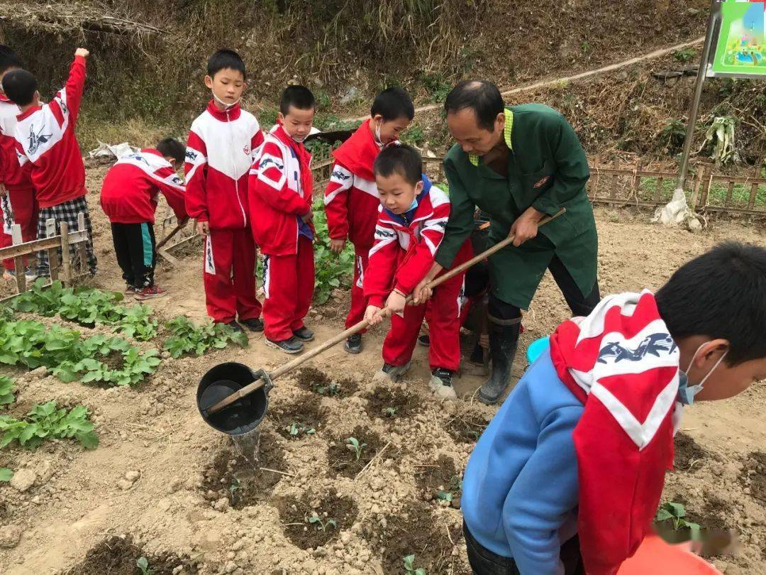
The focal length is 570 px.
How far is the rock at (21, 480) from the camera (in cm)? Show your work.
Edges: (10, 480), (36, 480)
True size ≈ 13.0 cm
Size in the image = 36 − 10 = 26 px
Distance from the camera = focal length × true size / size in the image = 570 × 13.0 / 26 = 285.0 cm
